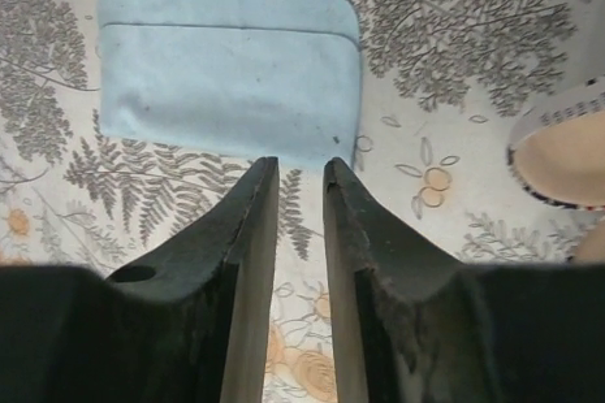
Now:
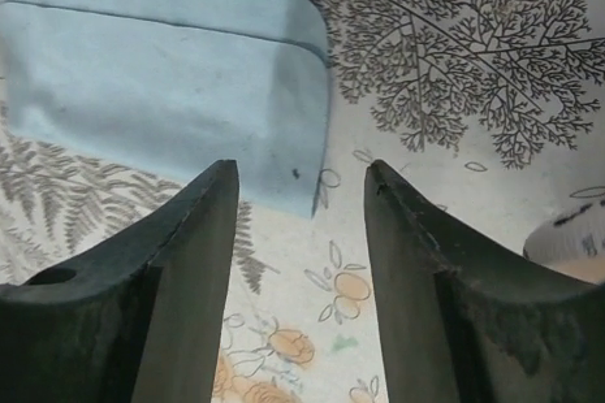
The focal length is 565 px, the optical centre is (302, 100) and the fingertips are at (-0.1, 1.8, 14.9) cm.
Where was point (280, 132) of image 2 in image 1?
[324, 107]
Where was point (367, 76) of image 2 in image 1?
[390, 53]
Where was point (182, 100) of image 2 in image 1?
[246, 90]
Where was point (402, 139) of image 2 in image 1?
[419, 103]
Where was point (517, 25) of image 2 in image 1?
[499, 1]
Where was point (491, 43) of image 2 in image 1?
[481, 17]
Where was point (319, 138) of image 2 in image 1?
[354, 109]
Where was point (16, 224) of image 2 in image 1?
[97, 221]
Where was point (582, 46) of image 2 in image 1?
[548, 12]
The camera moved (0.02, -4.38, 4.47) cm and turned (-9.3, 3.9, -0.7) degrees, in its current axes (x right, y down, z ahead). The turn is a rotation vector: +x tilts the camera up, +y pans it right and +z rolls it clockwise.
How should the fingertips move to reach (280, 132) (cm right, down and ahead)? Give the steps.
Match in image 1: (324, 107)
Lens distortion: small
Without the rotation = (324, 107) rotated by (9.3, -3.9, 0.7) degrees = (286, 15)
Shift in y = 15 − 132 = -117 px
Pixels from centre = 15 − 100 = -85 px
Depth = (focal length × move down − pixels from centre × move ahead) / shift = (565 × (-4.38) − (-85) × 4.47) / (-117) = (-2474.7 − (-379.95)) / (-117) = -2094.75 / (-117) = 17.9 cm
Right of the camera = (x − centre x) × depth / focal length = (280 − 302) × 17.9 / 565 = -0.7 cm
Down from the camera = (y − centre y) × depth / focal length = (132 − 100) × 17.9 / 565 = 1.0 cm
From the fingertips = (right, down, depth) − fingertips = (-0.7, 1.0, 17.9) − (-0.1, 1.8, 14.9) = (-0.6, -0.8, 3.0) cm
Between the fingers? no
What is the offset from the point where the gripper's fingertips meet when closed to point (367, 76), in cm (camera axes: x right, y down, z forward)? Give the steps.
Match in image 1: (390, 53)
Lens distortion: small
Without the rotation = (390, 53) rotated by (9.3, -3.9, 0.7) degrees = (354, -40)
Shift in y = -40 − 76 = -116 px
Pixels from centre = -40 − 100 = -140 px
Depth = (focal length × move down − pixels from centre × move ahead) / shift = (565 × (-4.38) − (-140) × 4.47) / (-116) = (-2474.7 − (-625.8)) / (-116) = -1848.9 / (-116) = 15.9 cm
Right of the camera = (x − centre x) × depth / focal length = (367 − 302) × 15.9 / 565 = 1.8 cm
Down from the camera = (y − centre y) × depth / focal length = (76 − 100) × 15.9 / 565 = -0.7 cm
From the fingertips = (right, down, depth) − fingertips = (1.8, -0.7, 15.9) − (-0.1, 1.8, 14.9) = (1.9, -2.5, 1.0) cm
Between the fingers? no
